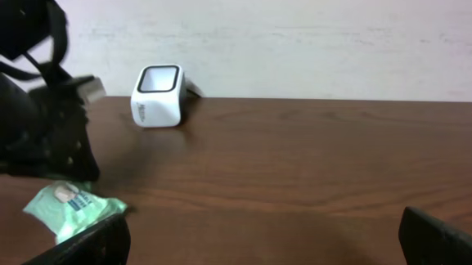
How far to the side of the end effector does the green packet at pixel column 66, row 207 lie? 218 mm left to line up with the green packet at pixel column 66, row 207.
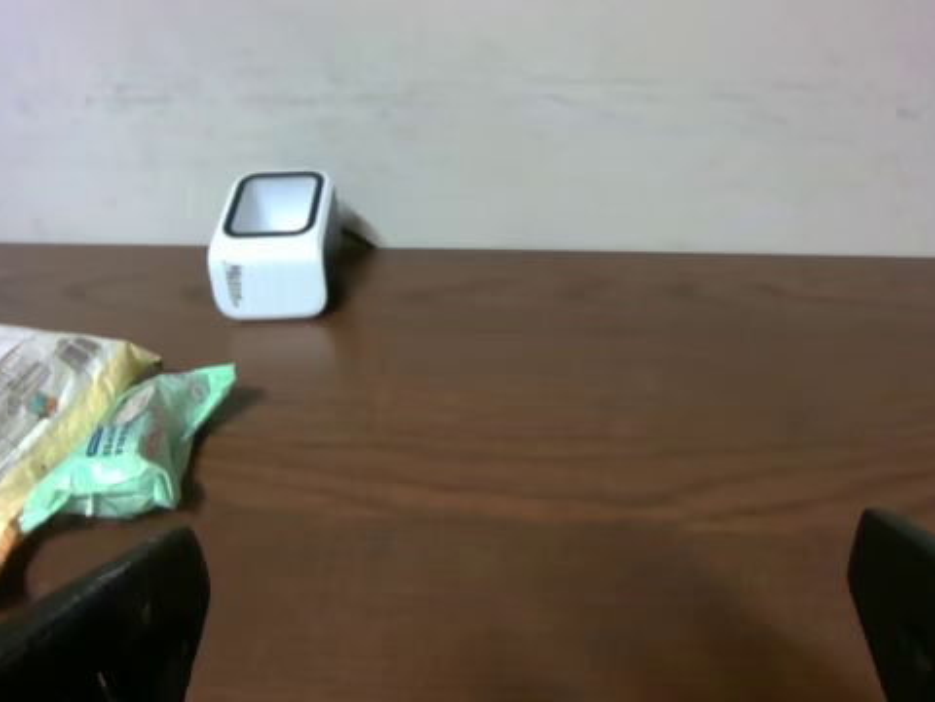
How far to the side of the end effector does the yellow snack bag at pixel column 8, row 390 lie? 269 mm left to line up with the yellow snack bag at pixel column 8, row 390.
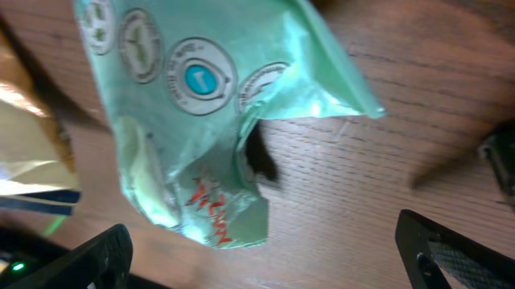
How far to the side of the end effector does the green packet at pixel column 208, row 65 lie? 8 mm left to line up with the green packet at pixel column 208, row 65.
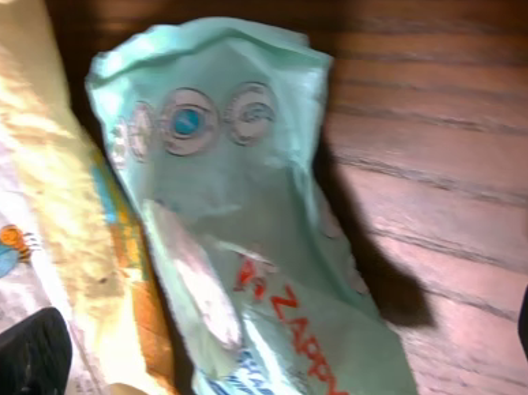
How far to the side of the end effector does the teal packet at pixel column 208, row 91 lie? 16 mm left to line up with the teal packet at pixel column 208, row 91.
